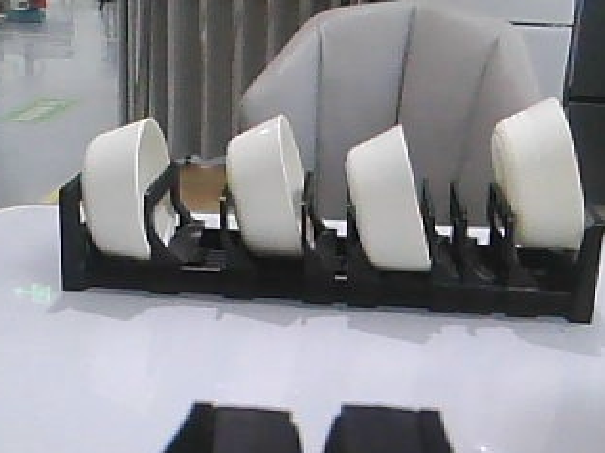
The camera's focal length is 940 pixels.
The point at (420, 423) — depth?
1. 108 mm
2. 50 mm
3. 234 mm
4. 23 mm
1
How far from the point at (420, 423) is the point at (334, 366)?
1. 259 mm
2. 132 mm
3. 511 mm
3
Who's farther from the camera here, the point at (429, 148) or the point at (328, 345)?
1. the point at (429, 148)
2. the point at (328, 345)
1
